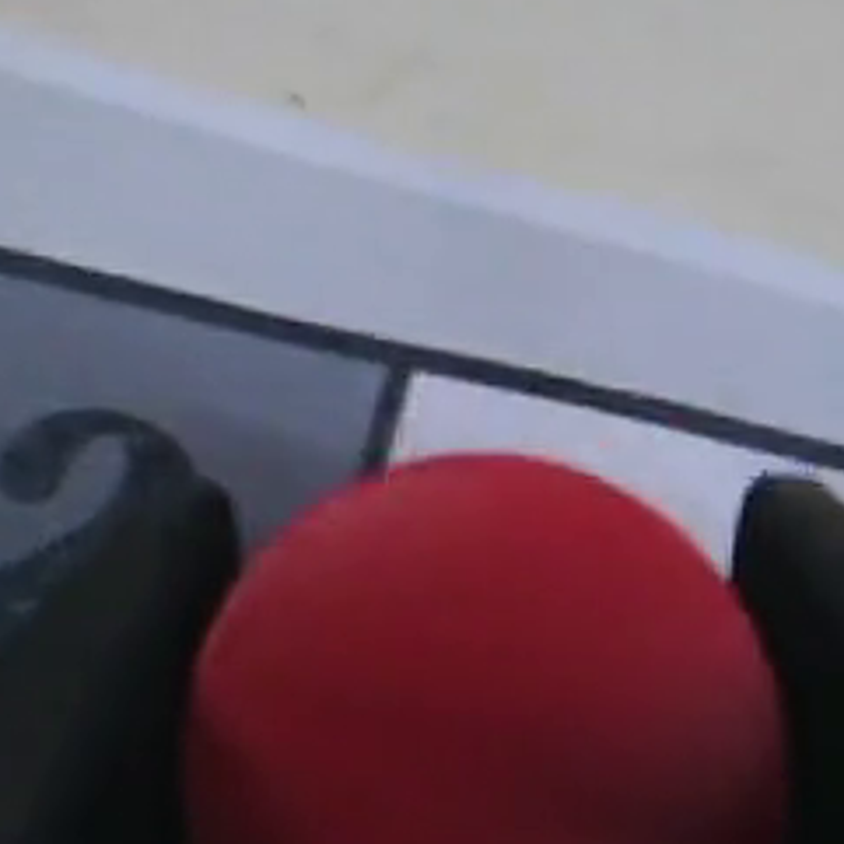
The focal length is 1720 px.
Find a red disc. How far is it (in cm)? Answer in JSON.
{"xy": [488, 754], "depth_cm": 9.4}
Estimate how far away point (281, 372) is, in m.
0.154
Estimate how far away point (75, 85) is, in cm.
16.1
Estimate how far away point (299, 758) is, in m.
0.095
